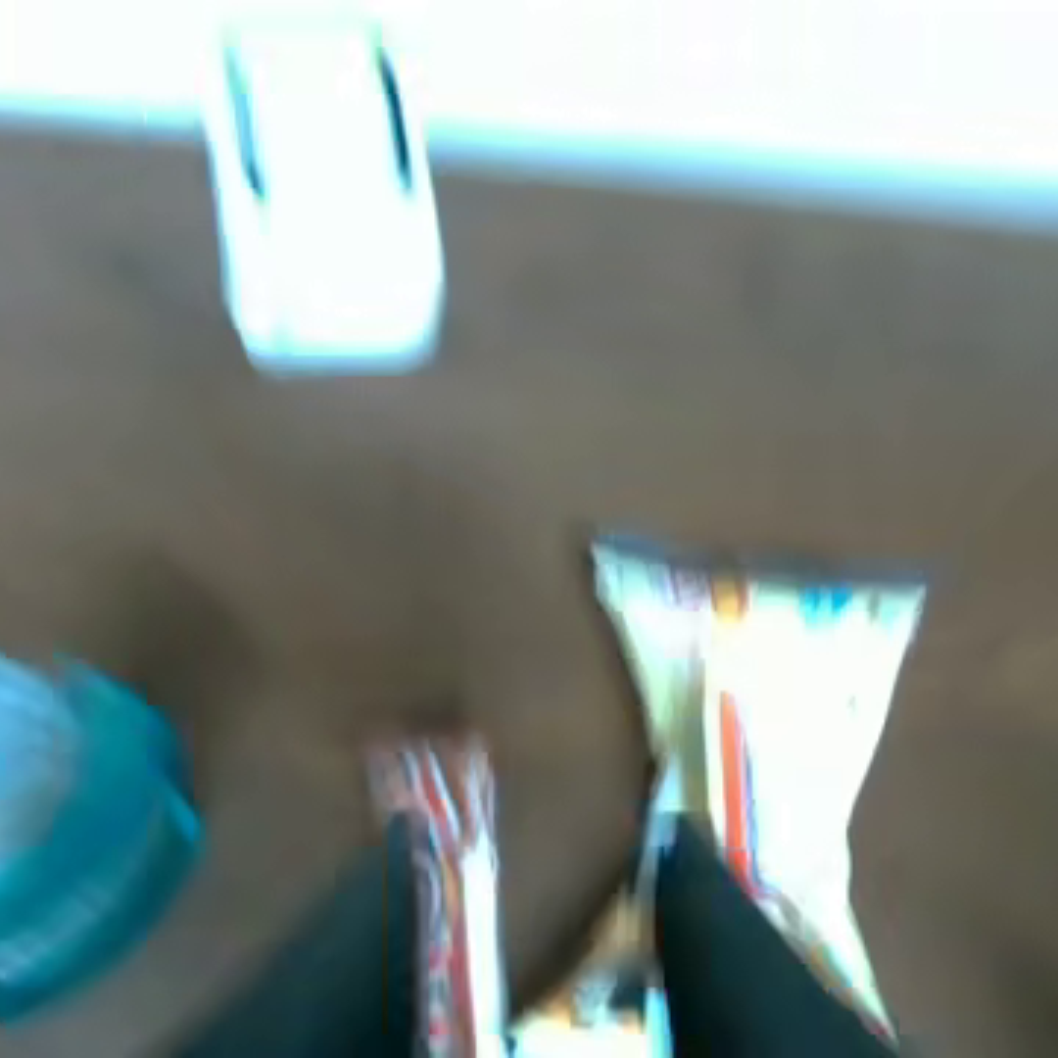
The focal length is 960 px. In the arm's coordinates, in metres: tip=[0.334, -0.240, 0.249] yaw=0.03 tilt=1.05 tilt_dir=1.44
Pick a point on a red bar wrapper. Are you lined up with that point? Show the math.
Red bar wrapper: pixel (436, 789)
Going straight down, the gripper lands at: (306, 1053)
Gap right in the image ~ 0.036 m
Gap up in the image ~ 0.087 m
Image right, in the arm's axes = (cos(yaw), sin(yaw)) = (cos(0.03), sin(0.03)) = (1.000, 0.030)
Image up, in the arm's axes = (-sin(yaw), cos(yaw)) = (-0.030, 1.000)
Move = gap right * image right + gap up * image up = 0.036 * (1.000, 0.030) + 0.087 * (-0.030, 1.000) = (0.033, 0.088) m
Target = tip + move = (0.334, -0.240) + (0.033, 0.088) = (0.367, -0.152) m
Length of the move = sqrt(0.033**2 + 0.088**2) = 0.094 m
Lined up (within 0.02 m)? 0.094 >= 0.02, so no
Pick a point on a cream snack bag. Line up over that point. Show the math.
Cream snack bag: pixel (762, 642)
Going straight down, the gripper lands at: (306, 1053)
Gap right in the image ~ 0.137 m
Gap up in the image ~ 0.128 m
Image right, in the arm's axes = (cos(yaw), sin(yaw)) = (cos(0.03), sin(0.03)) = (1.000, 0.030)
Image up, in the arm's axes = (-sin(yaw), cos(yaw)) = (-0.030, 1.000)
Move = gap right * image right + gap up * image up = 0.137 * (1.000, 0.030) + 0.128 * (-0.030, 1.000) = (0.133, 0.132) m
Target = tip + move = (0.334, -0.240) + (0.133, 0.132) = (0.467, -0.108) m
Length of the move = sqrt(0.133**2 + 0.132**2) = 0.187 m
Already lined up (within 0.02 m)? 0.187 >= 0.02, so no
